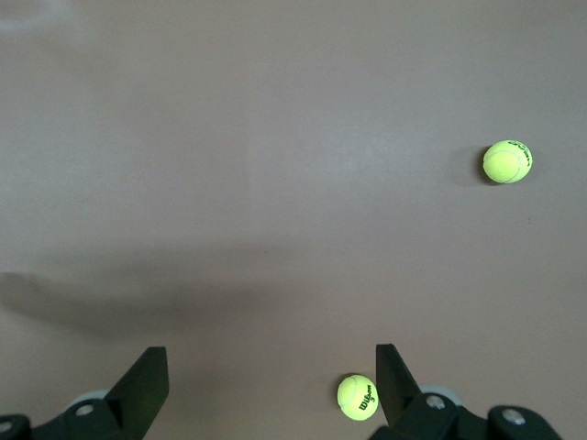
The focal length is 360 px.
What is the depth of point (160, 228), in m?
0.61
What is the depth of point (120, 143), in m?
0.60
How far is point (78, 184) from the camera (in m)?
0.60
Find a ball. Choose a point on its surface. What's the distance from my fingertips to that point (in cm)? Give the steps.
Where the fingertips would meet: at (272, 350), depth ≈ 16.4 cm
Ball: at (359, 397), depth ≈ 56.4 cm
Ahead = object depth - fingertip depth = 56.4 - 16.4 = 40.0 cm
Right of the fingertips ≈ 11.2 cm
Down from the fingertips ≈ 22.2 cm
Straight-line distance = sqrt(ahead^2 + right^2 + down^2) = sqrt(40.0^2 + 11.2^2 + 22.2^2) = 47.1 cm
